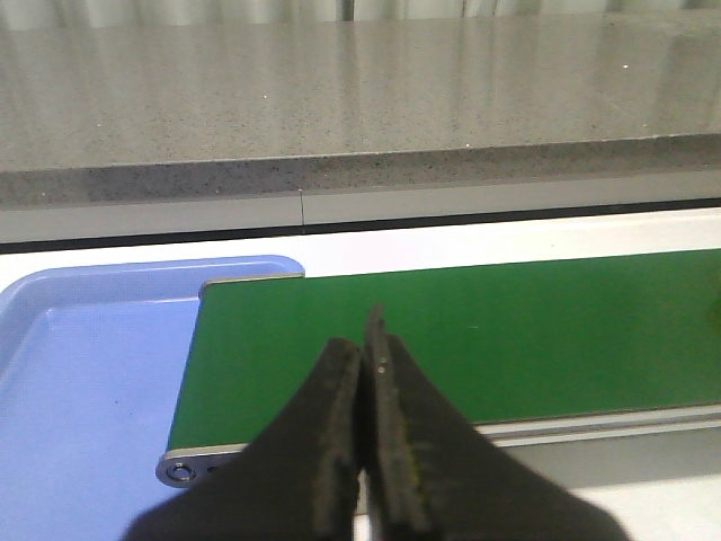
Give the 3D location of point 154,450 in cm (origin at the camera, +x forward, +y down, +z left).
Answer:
(37.8, 13.9, 14.0)

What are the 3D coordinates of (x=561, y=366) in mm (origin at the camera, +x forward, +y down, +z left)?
(350, 76, -126)

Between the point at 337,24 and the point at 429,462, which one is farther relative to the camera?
the point at 337,24

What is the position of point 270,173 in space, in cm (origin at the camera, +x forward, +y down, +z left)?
(56.8, -7.5, 9.3)

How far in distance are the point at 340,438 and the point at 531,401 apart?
276 millimetres

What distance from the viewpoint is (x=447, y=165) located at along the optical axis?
583 millimetres

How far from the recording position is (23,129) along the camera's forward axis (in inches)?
24.76

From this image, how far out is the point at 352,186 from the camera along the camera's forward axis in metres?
0.59

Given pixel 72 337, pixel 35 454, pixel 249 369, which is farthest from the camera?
pixel 72 337

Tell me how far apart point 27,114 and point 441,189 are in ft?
1.64

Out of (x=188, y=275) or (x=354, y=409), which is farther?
(x=188, y=275)

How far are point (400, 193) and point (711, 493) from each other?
37.6 centimetres

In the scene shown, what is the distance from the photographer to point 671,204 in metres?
0.64

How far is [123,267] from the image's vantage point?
508 millimetres

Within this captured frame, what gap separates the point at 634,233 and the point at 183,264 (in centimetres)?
46.8

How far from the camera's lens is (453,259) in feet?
1.85

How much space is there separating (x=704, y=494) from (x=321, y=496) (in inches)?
14.93

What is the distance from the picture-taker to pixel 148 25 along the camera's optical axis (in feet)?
3.53

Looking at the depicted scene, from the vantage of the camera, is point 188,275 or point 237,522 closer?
point 237,522

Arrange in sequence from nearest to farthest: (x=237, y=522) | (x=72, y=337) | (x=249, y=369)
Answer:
1. (x=237, y=522)
2. (x=249, y=369)
3. (x=72, y=337)

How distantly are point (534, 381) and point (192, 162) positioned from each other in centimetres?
38.5

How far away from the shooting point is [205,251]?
58.3cm

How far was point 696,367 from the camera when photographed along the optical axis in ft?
1.14
